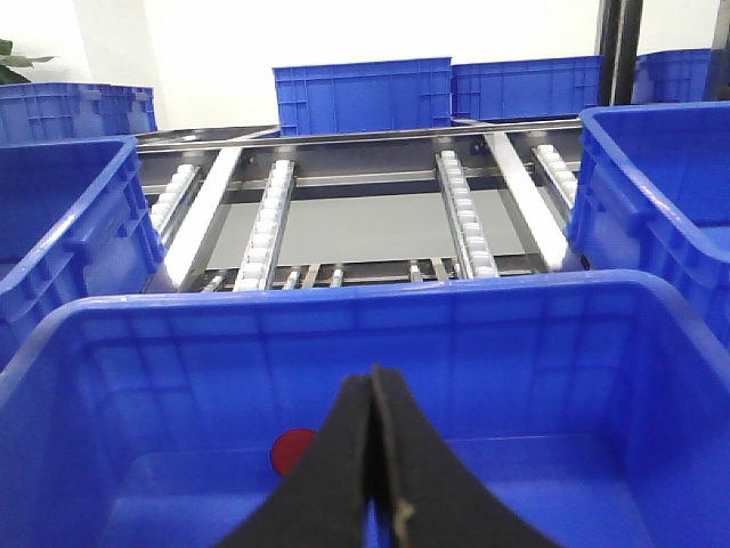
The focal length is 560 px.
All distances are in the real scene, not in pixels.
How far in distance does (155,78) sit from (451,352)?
218.7cm

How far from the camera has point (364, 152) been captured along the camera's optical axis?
1065 millimetres

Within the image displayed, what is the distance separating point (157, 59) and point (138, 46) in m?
0.085

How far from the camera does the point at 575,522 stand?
416mm

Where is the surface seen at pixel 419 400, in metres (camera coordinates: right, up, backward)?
(0.046, -0.111, -0.449)

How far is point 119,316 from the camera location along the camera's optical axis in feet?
1.325

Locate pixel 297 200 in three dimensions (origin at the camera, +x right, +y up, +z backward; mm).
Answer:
(-125, 117, -1089)

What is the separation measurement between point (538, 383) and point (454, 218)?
1.381 feet

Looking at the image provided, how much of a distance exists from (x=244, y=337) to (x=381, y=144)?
2.338ft

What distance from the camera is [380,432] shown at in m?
0.091

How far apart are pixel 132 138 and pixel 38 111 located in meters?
0.904

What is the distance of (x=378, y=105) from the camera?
56.20 inches

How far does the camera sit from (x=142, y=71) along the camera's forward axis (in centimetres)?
224.8

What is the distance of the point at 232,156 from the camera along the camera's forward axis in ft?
3.366

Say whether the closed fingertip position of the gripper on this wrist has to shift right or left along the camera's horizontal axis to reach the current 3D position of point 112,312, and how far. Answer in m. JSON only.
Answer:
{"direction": "left", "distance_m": 0.180}

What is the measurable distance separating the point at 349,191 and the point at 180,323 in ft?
2.323

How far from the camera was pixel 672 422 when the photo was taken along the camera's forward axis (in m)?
0.367

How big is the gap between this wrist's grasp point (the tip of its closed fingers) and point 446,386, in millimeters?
338

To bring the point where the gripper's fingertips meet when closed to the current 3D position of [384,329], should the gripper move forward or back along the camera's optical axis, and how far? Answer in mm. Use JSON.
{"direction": "forward", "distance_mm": 293}

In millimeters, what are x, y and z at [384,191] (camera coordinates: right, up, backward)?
(45, 134, -1080)

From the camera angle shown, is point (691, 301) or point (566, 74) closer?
point (691, 301)

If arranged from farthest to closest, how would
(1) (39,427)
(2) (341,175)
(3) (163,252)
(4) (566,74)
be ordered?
(4) (566,74), (2) (341,175), (3) (163,252), (1) (39,427)

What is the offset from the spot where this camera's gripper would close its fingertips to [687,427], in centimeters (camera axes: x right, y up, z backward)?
(19.8, -7.1, -23.4)

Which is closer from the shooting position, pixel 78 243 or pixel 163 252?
pixel 78 243

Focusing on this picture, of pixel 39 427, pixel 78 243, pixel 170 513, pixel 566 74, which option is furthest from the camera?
pixel 566 74

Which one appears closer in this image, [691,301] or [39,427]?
[39,427]

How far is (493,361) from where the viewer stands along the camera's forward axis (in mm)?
428
